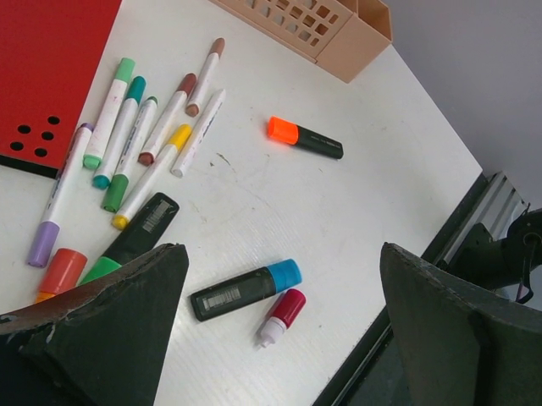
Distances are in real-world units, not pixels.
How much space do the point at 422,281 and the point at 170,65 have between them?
0.37 m

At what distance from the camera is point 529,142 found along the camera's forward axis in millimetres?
683

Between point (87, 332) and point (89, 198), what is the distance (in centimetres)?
24.2

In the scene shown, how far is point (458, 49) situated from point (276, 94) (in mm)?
455

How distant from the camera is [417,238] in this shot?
492 millimetres

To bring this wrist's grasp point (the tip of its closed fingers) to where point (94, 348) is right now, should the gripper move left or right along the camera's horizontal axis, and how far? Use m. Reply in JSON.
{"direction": "left", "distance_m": 0.043}

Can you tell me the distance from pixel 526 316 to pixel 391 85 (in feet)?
2.03

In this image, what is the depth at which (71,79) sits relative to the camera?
30.6cm

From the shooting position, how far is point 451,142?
660 millimetres

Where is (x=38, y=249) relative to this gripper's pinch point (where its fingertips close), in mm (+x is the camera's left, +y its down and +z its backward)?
(162, 12, -104)

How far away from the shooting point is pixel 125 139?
1.061 feet

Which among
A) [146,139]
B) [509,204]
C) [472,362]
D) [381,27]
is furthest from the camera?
[509,204]

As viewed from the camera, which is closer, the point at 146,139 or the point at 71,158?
the point at 71,158

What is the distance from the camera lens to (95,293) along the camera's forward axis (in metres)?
0.09

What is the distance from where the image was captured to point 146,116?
338 mm

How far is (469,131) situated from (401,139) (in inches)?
10.66

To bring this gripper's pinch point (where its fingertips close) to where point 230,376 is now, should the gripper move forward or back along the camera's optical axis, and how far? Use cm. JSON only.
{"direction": "forward", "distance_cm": 14.4}

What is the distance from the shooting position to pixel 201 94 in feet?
1.26

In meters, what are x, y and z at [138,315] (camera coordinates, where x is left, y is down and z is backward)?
(0.038, 0.032, -0.105)

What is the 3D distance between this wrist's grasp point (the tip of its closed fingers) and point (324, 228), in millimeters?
268

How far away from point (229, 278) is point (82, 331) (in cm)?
24.5

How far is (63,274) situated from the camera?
0.25 m

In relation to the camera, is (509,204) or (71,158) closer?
(71,158)

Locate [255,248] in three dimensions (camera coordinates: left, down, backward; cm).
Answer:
(1.5, 4.4, -35.5)

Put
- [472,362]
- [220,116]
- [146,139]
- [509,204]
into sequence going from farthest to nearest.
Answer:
1. [509,204]
2. [220,116]
3. [146,139]
4. [472,362]

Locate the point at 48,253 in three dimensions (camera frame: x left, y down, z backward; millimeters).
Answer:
(153, 35, -257)

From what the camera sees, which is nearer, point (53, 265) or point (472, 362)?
point (472, 362)
